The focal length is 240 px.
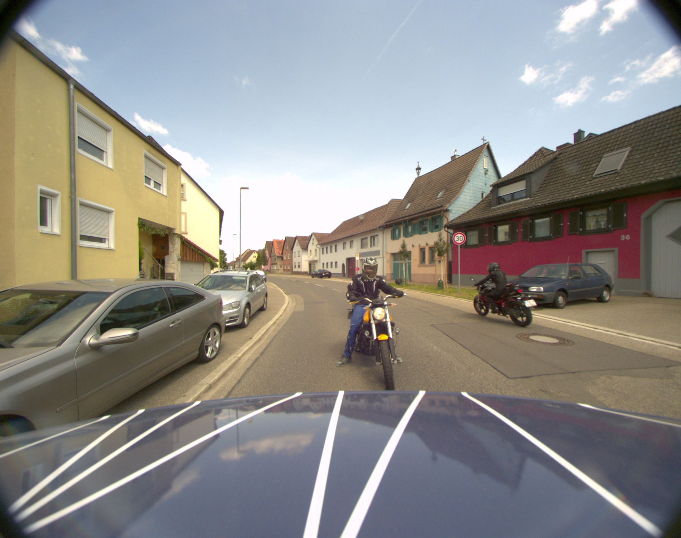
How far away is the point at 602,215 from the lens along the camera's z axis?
419 inches

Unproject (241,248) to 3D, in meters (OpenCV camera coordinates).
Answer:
(-8.21, -1.91, 19.50)

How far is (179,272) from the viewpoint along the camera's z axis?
12.3m

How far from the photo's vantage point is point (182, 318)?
135 inches

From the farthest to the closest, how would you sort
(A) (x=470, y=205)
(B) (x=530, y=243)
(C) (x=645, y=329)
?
(A) (x=470, y=205) > (B) (x=530, y=243) > (C) (x=645, y=329)

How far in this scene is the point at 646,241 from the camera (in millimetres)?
9493

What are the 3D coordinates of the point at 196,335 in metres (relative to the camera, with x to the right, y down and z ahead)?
(-2.18, 0.96, 3.59)

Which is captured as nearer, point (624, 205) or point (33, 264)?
point (33, 264)

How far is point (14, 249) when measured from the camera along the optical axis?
18.0 ft

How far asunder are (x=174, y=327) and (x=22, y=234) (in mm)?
6026

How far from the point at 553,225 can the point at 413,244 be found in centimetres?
1107

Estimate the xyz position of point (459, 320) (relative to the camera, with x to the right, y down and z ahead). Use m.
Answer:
(3.55, 1.46, 7.24)

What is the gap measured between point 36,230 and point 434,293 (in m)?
15.2

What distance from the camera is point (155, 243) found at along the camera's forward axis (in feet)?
40.0

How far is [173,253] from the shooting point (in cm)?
1194

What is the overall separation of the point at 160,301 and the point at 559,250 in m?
16.0

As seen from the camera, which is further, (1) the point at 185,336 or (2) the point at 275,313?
(2) the point at 275,313

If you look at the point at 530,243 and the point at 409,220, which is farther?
the point at 409,220

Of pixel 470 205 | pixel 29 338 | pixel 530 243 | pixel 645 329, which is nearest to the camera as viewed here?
pixel 29 338

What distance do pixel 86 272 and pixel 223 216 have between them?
1780 cm

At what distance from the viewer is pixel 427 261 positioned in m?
20.6

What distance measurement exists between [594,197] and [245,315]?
14512 mm

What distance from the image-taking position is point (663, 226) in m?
9.13
